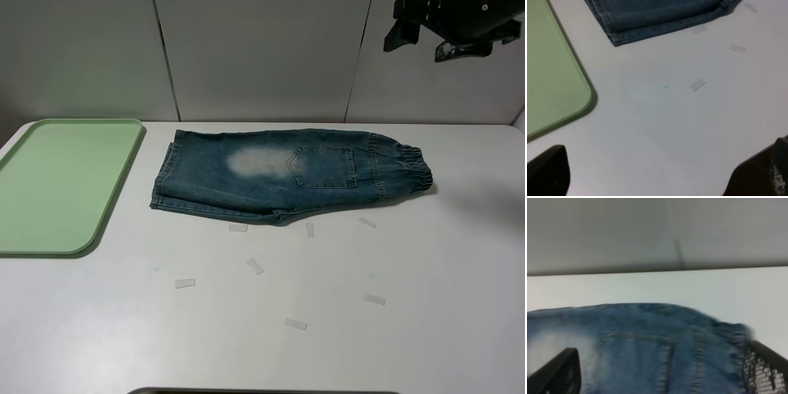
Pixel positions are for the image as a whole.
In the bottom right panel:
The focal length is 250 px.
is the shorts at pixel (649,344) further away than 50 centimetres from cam no
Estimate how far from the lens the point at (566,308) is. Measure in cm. approximately 43.2 centimetres
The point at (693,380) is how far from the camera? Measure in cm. approximately 33.5 centimetres
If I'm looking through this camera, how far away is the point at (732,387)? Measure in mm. approximately 317 millimetres
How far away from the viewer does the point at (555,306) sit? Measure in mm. approximately 446 millimetres
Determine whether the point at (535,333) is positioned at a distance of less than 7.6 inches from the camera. no
